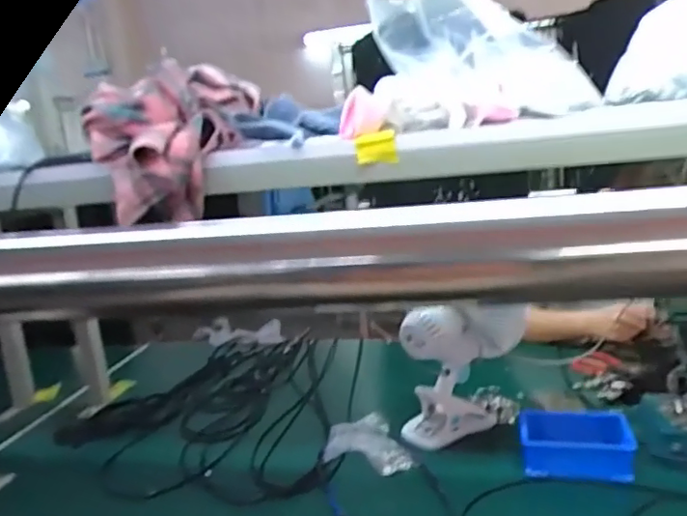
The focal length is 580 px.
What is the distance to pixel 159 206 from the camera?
0.64 metres

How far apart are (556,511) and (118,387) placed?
0.92 meters

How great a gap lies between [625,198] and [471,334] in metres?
0.74

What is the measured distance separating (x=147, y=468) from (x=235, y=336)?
518 mm

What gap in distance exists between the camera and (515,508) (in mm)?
740

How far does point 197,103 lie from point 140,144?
0.426 feet

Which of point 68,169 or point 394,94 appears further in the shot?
point 68,169

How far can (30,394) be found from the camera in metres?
1.19

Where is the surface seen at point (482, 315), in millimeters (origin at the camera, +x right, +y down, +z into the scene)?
(216, 89, 893)

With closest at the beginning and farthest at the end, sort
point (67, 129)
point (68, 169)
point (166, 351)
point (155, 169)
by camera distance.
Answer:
point (155, 169) < point (67, 129) < point (68, 169) < point (166, 351)

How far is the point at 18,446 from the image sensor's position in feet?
3.59

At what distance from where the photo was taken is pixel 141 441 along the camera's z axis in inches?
39.57

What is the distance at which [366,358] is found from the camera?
1961mm

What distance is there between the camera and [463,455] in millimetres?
892

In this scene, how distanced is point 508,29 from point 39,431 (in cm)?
105.5

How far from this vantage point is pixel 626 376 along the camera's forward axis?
990 mm

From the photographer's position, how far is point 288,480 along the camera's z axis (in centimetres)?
86.4

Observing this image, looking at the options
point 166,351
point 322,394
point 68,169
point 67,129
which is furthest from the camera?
point 166,351

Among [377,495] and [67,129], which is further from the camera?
[67,129]

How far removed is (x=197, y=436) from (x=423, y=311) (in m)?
0.46

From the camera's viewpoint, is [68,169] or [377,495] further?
[68,169]

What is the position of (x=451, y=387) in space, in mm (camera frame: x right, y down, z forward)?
(176, 212, 943)

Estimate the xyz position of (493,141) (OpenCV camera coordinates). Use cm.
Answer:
(16.6, -12.9, 63.8)
